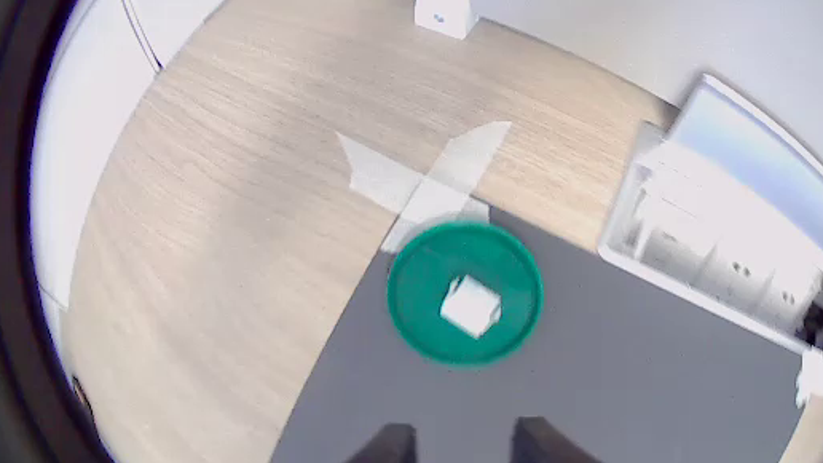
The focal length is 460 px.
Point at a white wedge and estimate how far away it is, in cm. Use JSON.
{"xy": [442, 2], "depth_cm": 30.4}
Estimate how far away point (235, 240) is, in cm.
25.7
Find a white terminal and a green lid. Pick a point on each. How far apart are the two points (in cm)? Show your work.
White terminal: at (471, 307), depth: about 23.9 cm
Green lid: at (418, 321), depth: about 24.3 cm
Gap across the image: about 3.1 cm
Depth gap = 24.3 - 23.9 = 0.4 cm
Total distance = sqrt(gap across the image^2 + depth gap^2) = sqrt(3.1^2 + 0.4^2) = 3.1 cm
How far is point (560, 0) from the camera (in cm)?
26.3
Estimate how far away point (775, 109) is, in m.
0.226
